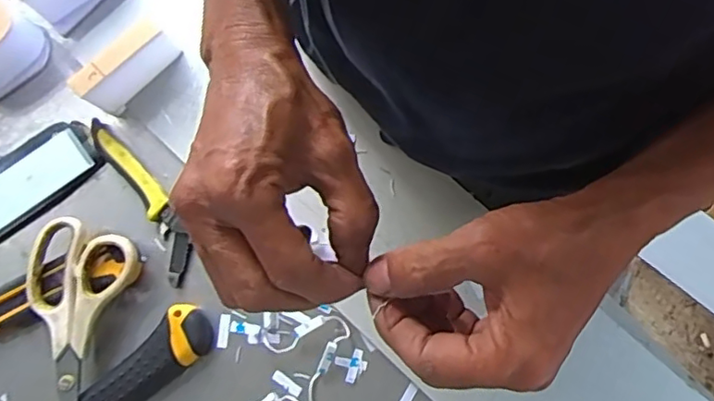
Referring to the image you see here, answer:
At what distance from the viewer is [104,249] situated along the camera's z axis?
489mm

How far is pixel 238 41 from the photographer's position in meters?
0.292

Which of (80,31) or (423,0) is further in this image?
(80,31)

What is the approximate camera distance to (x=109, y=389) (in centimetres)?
47.2

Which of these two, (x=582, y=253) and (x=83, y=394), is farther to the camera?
(x=83, y=394)

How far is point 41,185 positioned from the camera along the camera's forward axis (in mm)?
526

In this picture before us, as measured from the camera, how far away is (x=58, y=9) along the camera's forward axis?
548mm

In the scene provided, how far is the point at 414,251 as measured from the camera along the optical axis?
0.888ft

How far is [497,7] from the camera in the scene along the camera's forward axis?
26.4 cm

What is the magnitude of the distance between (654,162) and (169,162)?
39.7 centimetres

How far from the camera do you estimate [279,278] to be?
0.261m

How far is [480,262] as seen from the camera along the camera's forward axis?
0.820ft

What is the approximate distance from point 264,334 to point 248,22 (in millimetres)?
268

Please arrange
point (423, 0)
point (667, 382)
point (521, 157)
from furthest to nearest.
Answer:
point (667, 382)
point (521, 157)
point (423, 0)

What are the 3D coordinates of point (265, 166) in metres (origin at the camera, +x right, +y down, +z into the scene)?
(-0.036, -0.015, 0.254)

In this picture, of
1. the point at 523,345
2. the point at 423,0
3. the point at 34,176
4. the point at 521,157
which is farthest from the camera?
the point at 34,176

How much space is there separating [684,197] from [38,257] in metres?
0.455

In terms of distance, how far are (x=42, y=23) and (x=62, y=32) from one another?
27 millimetres

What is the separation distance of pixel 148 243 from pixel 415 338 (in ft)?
1.032

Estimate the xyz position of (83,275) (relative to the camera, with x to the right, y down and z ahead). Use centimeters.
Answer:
(-20.1, 5.5, 48.3)

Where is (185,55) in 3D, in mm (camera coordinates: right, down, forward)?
(-145, -127, 532)

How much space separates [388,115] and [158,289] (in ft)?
0.815

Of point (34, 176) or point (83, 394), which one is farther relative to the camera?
point (34, 176)
